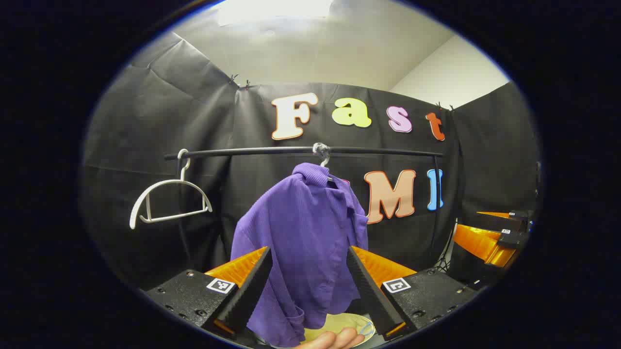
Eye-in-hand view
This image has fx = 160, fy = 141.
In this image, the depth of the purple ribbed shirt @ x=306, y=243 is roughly 23.8 cm.
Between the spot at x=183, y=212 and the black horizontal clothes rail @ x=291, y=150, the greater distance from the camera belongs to the spot at x=183, y=212.
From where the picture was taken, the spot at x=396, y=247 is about 64.8 cm away.
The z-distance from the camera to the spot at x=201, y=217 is 50.1 cm.
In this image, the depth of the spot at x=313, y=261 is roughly 23.5 cm.
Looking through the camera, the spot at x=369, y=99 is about 82.7 cm away.
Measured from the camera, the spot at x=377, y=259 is 10.4 cm away.
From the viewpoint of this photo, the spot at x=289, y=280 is 22.2 cm away.
